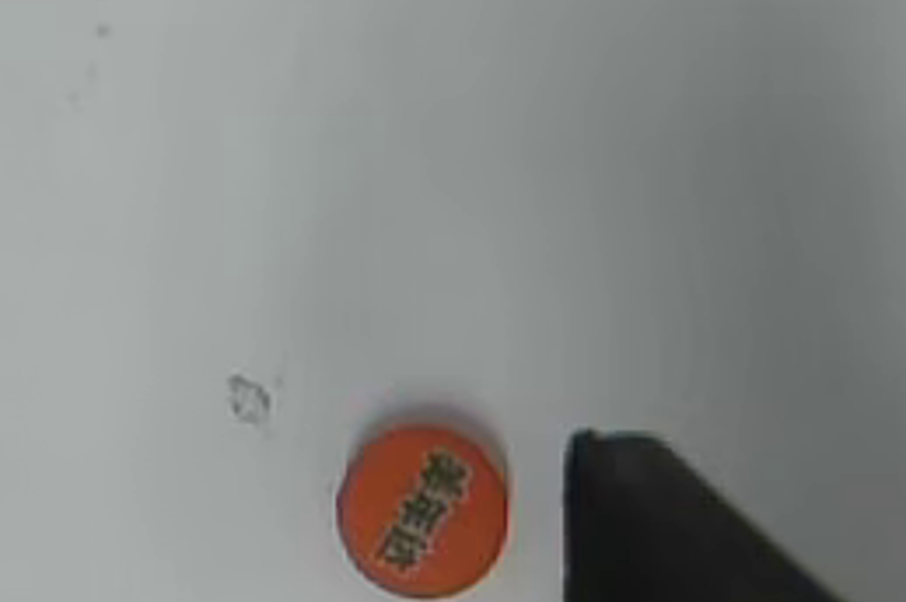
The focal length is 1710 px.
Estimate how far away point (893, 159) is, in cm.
29.3
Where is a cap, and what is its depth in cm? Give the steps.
Location: (421, 505)
Opposite edges: (423, 421), (423, 600)
Span in pixels = 600 - 421 = 179 px
Physical span ~ 2.9 cm
Distance from the camera = focal length * physical span / span in pixels = 1710 * 2.9 / 179 = 27.7 cm
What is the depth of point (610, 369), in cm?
29.5
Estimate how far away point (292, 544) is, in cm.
29.9
